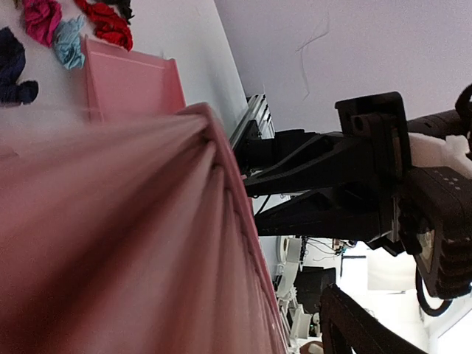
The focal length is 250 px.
What is the lateral distance, with direction, from the gripper tips to the pink wad at [43, 14]? Give it in cm. 15 cm to the left
Measure the gap from the fingertips to the dustpan at [136, 82]. Give it in cm. 26 cm
Do the fingers need to come up or go down in the wrist cam's view to aim at the pink wad at [43, 14]? up
Tool tip moves 30 cm along its heading. Still short of the pink wad at [43, 14] afterwards? Return a boolean. false
